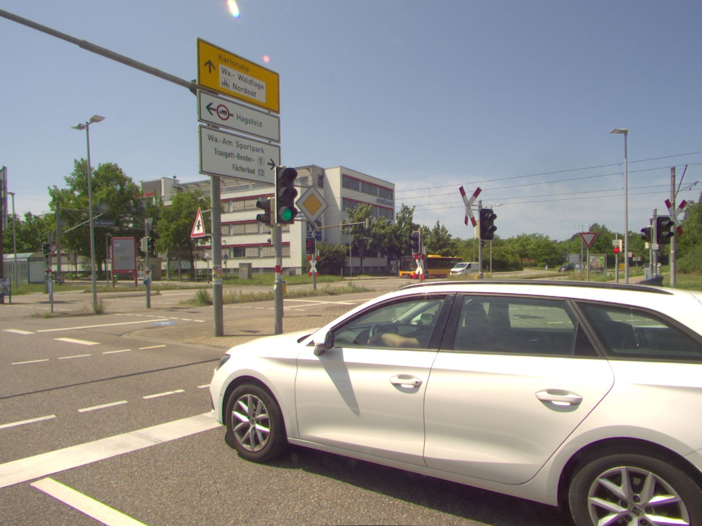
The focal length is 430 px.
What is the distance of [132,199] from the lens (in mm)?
63887

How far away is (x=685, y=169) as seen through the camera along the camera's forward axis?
932 inches

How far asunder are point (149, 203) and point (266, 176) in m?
61.9

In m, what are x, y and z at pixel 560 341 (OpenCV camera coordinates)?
(1.79, 0.64, 3.58)

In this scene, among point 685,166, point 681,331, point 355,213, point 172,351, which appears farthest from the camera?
point 355,213

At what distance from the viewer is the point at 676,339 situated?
2325 millimetres

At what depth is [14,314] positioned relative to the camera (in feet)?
54.1

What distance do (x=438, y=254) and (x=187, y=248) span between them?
129ft

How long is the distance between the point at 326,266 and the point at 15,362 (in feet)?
156

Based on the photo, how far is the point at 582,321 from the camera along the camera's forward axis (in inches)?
93.7

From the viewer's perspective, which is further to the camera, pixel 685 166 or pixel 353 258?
pixel 353 258

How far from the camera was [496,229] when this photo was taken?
13499 millimetres

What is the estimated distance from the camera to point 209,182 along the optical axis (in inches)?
2736

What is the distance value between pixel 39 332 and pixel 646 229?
19653mm

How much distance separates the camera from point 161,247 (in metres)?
52.0

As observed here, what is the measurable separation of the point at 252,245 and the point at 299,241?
317 inches

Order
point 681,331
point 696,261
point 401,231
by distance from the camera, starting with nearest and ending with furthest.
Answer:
point 681,331
point 696,261
point 401,231

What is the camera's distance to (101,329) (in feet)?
39.3

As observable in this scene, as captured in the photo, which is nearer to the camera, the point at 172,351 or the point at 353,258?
the point at 172,351

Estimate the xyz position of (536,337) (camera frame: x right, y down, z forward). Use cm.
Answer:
(158, 61, 357)

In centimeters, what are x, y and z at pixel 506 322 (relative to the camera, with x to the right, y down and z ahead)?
(113, 42, 305)

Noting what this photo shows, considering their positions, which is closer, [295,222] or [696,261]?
[295,222]

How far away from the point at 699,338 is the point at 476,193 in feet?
39.0
